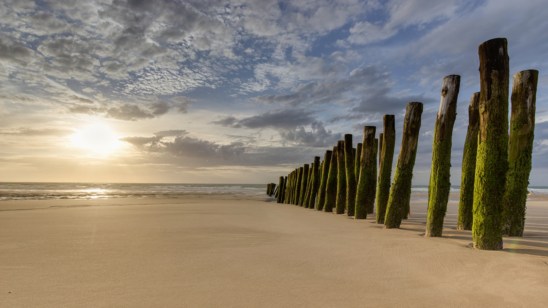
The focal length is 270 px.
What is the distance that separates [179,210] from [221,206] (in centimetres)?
200

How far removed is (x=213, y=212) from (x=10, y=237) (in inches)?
189

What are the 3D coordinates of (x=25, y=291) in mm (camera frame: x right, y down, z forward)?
(-1997, 1110, 2182)

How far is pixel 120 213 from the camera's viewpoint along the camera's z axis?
7.75 m

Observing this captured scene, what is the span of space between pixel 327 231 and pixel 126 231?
3545mm

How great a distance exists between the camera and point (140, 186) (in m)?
53.6

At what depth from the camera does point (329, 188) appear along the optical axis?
379 inches

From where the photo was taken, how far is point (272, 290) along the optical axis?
7.45 feet

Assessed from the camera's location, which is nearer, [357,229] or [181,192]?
[357,229]

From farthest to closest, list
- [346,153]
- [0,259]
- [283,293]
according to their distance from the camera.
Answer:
[346,153]
[0,259]
[283,293]

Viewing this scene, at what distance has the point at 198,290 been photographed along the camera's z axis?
223cm

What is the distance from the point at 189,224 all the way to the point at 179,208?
180 inches

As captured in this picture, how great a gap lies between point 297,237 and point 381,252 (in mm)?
1397

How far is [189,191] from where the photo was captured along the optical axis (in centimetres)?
3359

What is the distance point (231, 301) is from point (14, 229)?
5300 millimetres

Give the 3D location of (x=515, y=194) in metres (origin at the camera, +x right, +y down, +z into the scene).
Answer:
(4.01, 0.68, 4.50)

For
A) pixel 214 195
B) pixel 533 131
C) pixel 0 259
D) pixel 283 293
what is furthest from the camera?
pixel 214 195

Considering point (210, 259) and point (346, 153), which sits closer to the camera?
point (210, 259)

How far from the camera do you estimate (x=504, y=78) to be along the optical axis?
11.5ft

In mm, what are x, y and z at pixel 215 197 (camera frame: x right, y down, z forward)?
(-4412, 3258, 20297)

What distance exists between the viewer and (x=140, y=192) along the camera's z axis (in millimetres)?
28344

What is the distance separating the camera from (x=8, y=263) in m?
2.90

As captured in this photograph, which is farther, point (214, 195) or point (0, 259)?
point (214, 195)
